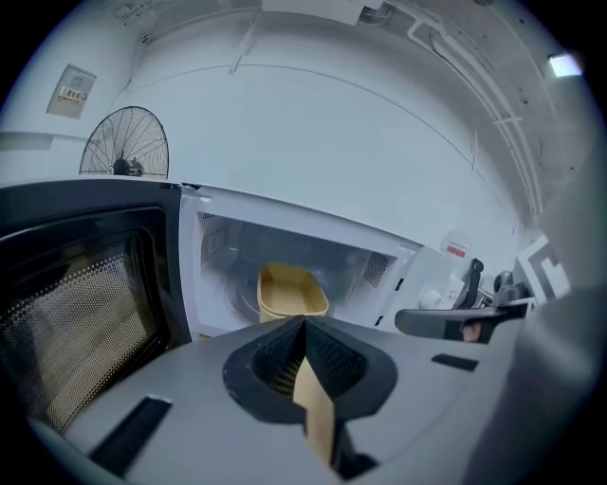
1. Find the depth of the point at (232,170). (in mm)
141mm.
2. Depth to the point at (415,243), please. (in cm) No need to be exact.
20cm.
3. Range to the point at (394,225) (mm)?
187mm.
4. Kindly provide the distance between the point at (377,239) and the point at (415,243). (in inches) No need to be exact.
3in.
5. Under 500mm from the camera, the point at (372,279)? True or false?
True.
